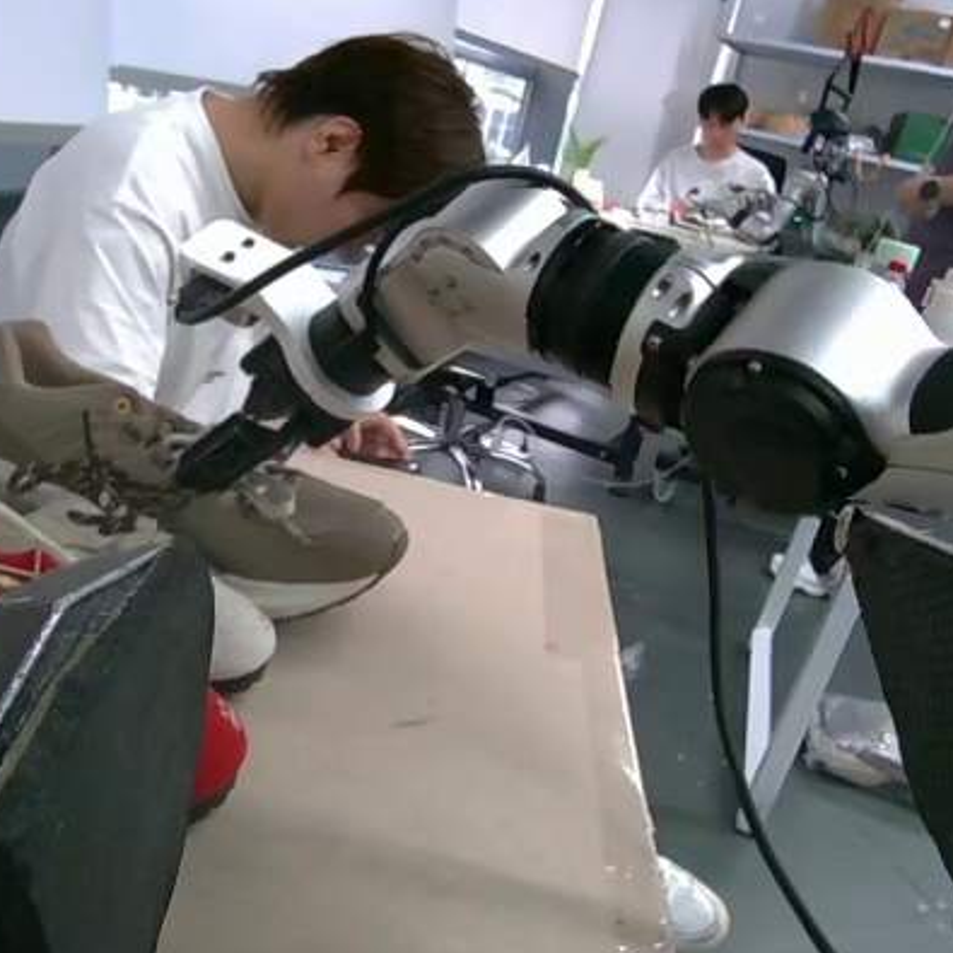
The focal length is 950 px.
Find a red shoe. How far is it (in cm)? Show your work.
Location: (225, 763)
Edge pixels: (213, 810), (230, 707)
Apparent size = sqrt((230 - 213)^2 + (810 - 707)^2) = 104 px
Real size ≈ 3.7 cm
Distance from the camera = focal length * real size / apparent size = 950 * 3.7 / 104 = 33.8 cm
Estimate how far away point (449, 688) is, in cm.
45.4
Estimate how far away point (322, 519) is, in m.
0.46
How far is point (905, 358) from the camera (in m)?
0.29
